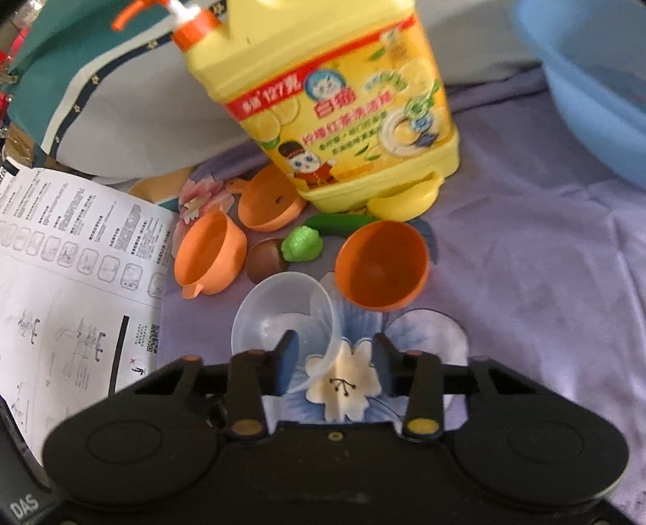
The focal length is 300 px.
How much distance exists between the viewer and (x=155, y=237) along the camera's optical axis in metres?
0.438

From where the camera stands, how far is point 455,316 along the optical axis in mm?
191

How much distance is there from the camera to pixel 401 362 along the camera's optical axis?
90mm

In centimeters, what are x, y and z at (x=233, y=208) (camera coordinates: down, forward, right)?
(-7.2, 35.4, -12.4)

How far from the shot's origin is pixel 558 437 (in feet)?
0.138

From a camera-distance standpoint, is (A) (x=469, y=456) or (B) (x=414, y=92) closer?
(A) (x=469, y=456)

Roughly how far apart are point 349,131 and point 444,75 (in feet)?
0.490

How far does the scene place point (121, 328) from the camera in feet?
1.124

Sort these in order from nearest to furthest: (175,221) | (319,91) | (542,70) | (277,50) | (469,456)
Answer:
1. (469,456)
2. (277,50)
3. (319,91)
4. (542,70)
5. (175,221)

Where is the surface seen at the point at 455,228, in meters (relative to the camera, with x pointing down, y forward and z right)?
(-0.030, 0.218, 0.094)

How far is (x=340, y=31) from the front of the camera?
12.7cm

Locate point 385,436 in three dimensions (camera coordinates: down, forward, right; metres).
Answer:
(0.034, 0.053, 0.010)

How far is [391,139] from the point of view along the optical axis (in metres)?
0.198

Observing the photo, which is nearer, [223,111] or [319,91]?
[319,91]

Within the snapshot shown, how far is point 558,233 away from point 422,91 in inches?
5.50

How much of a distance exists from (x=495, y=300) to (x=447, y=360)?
0.052 m

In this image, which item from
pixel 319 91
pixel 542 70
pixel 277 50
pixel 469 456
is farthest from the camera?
pixel 542 70

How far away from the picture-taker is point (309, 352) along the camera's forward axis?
0.231 meters

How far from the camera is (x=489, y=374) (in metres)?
0.077

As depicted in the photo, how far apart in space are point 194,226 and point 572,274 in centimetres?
37.8

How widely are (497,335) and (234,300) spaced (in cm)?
24.2

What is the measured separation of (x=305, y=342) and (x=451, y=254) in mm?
134
